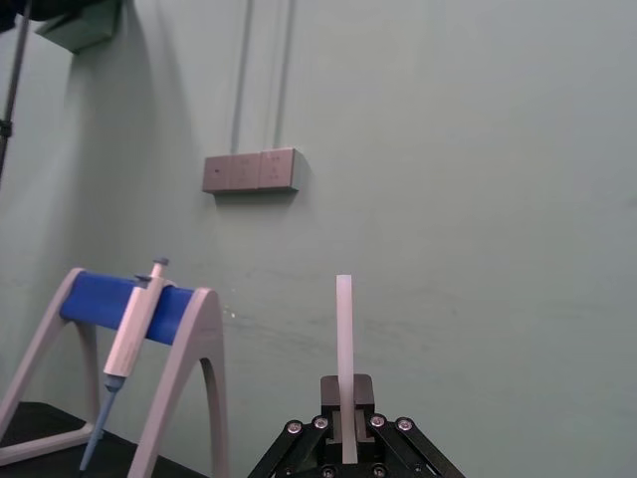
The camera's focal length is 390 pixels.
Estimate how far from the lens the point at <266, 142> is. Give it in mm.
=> around 920 mm
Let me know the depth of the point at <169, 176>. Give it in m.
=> around 1.075 m
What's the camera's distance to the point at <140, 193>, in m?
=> around 1.127 m
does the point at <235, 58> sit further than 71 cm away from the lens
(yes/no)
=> yes
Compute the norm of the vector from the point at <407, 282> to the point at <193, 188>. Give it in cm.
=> around 61.7 cm
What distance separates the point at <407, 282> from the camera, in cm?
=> around 72.1 cm
